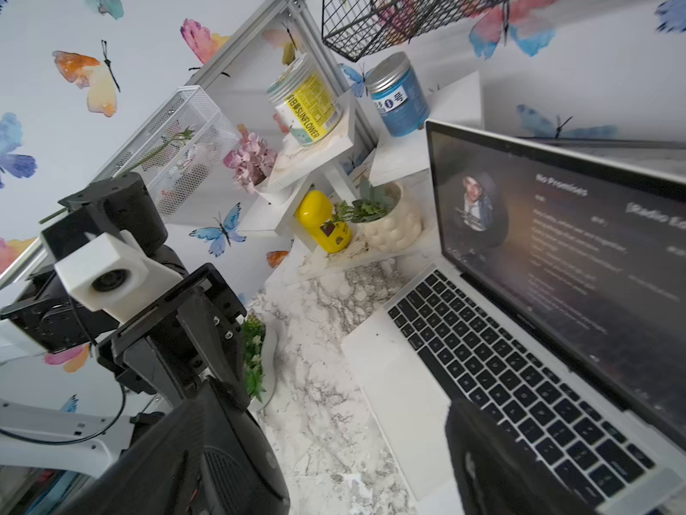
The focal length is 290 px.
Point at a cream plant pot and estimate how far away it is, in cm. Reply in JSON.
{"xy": [394, 231], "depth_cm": 46.9}
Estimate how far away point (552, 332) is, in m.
0.30
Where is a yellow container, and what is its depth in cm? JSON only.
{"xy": [331, 234], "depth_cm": 57.2}
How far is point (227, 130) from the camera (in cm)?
50.5
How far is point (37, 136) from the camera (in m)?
0.52
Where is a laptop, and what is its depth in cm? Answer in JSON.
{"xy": [560, 320], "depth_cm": 28.1}
